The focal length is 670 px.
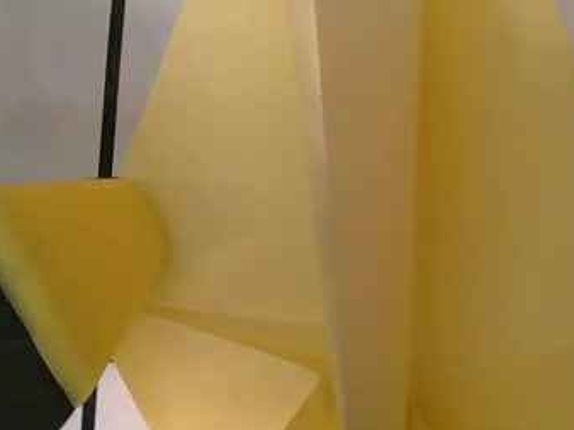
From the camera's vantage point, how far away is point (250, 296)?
130mm

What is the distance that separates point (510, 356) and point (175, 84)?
82 mm

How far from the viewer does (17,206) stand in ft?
0.316

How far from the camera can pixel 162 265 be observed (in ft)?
0.447

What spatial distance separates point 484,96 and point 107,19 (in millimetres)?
87

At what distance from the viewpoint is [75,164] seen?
15.7 cm

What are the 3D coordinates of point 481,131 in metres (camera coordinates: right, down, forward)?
(0.034, -0.014, 0.117)

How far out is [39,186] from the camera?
0.335 ft

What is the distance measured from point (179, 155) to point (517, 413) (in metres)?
0.080

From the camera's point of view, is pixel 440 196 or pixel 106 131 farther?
pixel 106 131

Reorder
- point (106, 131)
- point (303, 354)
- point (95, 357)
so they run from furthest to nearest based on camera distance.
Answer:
point (106, 131) > point (303, 354) > point (95, 357)

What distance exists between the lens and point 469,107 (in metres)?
0.118

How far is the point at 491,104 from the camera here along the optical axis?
11.7 centimetres

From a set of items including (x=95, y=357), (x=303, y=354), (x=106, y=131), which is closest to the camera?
(x=95, y=357)

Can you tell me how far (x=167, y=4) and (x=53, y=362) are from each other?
0.086 meters

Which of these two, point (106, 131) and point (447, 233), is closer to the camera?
point (447, 233)

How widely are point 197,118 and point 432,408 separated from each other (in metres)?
0.071

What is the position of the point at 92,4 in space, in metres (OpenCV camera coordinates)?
(-0.045, -0.048, 0.157)

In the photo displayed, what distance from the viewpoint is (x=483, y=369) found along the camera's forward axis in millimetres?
115

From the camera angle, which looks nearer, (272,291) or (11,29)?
(272,291)

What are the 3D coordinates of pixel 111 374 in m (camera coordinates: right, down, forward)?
(-0.039, 0.036, 0.149)

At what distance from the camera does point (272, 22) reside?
0.130 meters
